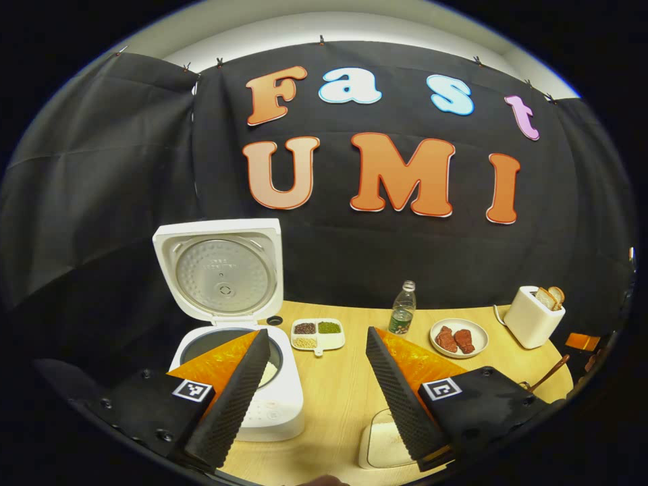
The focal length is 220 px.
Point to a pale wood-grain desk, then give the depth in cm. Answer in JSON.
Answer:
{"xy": [335, 398], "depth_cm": 33.7}

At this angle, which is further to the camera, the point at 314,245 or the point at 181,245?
the point at 314,245

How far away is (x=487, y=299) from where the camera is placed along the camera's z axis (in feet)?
2.076

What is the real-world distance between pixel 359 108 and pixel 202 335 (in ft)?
2.974

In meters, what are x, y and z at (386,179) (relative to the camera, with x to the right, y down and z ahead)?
(0.210, -0.239, 0.673)

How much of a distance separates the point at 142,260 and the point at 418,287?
1047mm

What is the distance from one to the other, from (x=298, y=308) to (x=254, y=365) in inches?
26.62

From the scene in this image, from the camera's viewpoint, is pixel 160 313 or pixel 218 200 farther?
pixel 218 200

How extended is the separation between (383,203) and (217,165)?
2.516 ft

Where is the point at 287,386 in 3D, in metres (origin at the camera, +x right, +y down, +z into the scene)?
(-0.053, 0.247, 0.256)

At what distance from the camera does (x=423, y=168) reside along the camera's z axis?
626 millimetres

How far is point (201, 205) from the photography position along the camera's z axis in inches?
37.60

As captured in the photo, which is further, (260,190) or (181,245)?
(260,190)

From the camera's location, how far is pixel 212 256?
359 mm

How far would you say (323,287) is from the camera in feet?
2.779

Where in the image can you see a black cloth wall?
[106,176]

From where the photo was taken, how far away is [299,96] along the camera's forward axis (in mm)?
668

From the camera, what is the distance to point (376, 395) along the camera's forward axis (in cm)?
34.2

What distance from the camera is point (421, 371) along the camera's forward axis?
0.082 m

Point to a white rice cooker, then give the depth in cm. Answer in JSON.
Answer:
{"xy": [287, 389], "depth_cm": 24.9}

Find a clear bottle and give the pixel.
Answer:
(402, 309)
